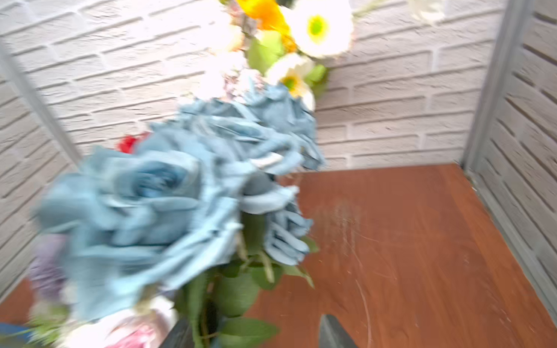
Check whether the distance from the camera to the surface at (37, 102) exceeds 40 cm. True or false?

True.

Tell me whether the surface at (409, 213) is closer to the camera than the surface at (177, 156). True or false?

False.

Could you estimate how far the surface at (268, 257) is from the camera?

Approximately 18.4 cm.

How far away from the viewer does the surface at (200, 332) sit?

Approximately 18.9 cm.

